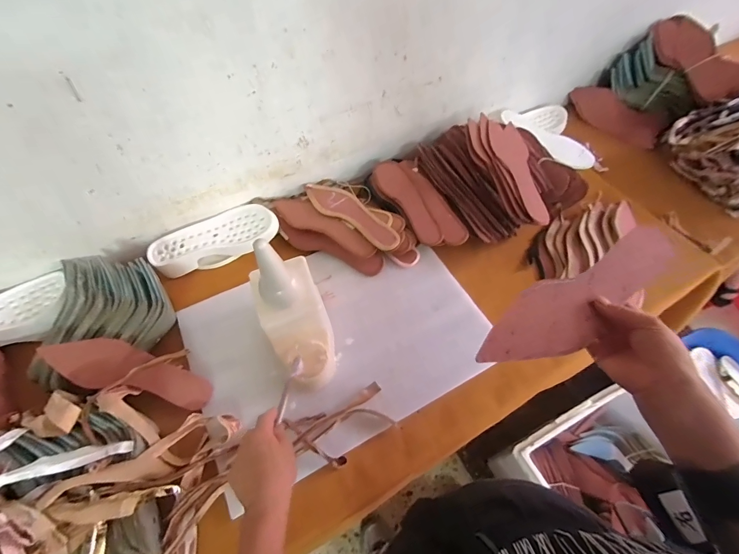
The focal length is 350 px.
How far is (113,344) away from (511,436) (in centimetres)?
111.7

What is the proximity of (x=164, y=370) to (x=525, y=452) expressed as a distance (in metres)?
0.863

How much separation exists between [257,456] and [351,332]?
0.287m

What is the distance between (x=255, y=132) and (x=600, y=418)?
121.1cm

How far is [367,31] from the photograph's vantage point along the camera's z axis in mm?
609

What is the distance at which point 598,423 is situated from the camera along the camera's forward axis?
104.5cm

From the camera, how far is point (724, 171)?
81.1cm

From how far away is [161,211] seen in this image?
0.674 metres

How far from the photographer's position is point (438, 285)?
2.183 ft

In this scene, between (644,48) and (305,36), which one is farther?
(644,48)

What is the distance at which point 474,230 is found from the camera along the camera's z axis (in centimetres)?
72.7

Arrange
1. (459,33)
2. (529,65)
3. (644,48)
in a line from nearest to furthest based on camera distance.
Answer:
(459,33) < (529,65) < (644,48)

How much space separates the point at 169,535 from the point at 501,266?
2.310 ft

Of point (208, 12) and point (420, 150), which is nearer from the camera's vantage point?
point (208, 12)

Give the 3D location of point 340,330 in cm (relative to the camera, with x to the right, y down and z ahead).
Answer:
(-5.5, 9.9, 63.9)

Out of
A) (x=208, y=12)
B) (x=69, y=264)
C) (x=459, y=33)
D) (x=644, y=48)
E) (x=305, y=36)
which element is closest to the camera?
(x=208, y=12)

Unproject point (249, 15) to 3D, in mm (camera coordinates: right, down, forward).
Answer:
(-176, -383, 506)

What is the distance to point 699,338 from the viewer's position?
116.6cm

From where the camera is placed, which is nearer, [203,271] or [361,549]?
[203,271]

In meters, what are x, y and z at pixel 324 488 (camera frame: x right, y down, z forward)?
(-0.065, 0.307, 0.501)

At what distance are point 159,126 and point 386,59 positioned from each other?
42.5 cm

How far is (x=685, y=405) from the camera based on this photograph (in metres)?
0.317

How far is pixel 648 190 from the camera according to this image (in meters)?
0.907
